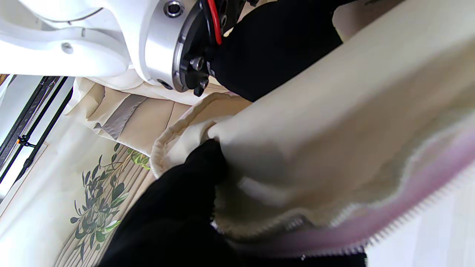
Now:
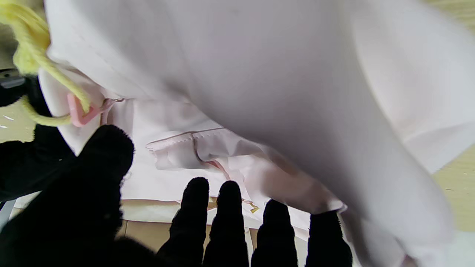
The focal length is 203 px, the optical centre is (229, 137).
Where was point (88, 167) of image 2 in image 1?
on the gripper
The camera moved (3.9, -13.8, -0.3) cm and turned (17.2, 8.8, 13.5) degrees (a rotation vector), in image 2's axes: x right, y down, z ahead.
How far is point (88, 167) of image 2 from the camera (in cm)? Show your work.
In image 1: it moves with the camera, so can't triangulate
Depth ≈ 6.5 cm
